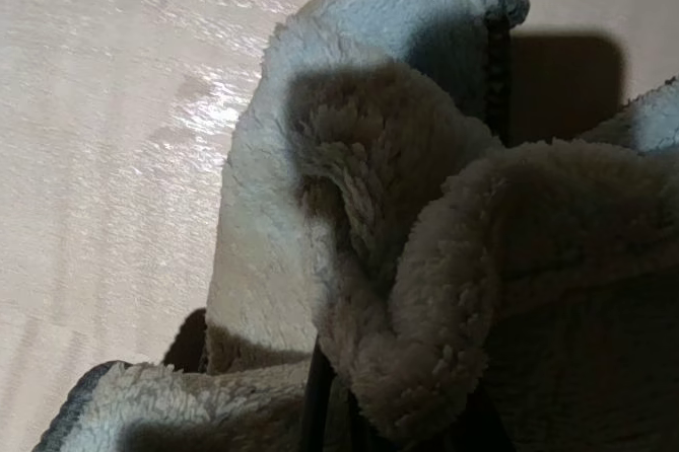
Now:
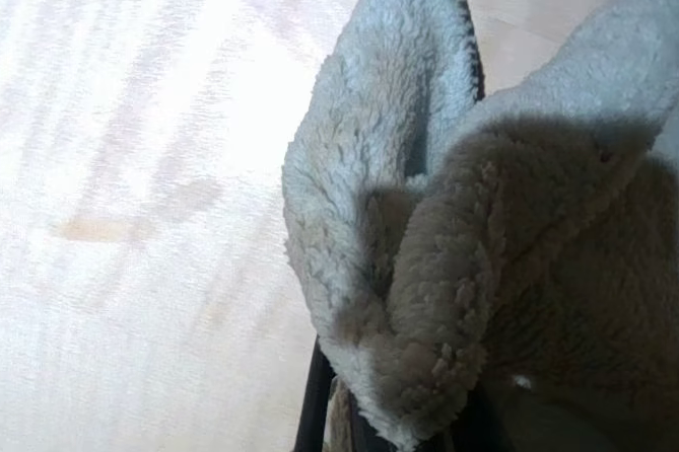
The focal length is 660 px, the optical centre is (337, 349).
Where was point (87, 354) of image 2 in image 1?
out of view
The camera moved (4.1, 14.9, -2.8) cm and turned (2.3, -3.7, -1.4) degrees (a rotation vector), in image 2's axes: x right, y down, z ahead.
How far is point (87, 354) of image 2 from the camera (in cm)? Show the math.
In image 1: out of view, so can't triangulate
Depth ~ 24.5 cm
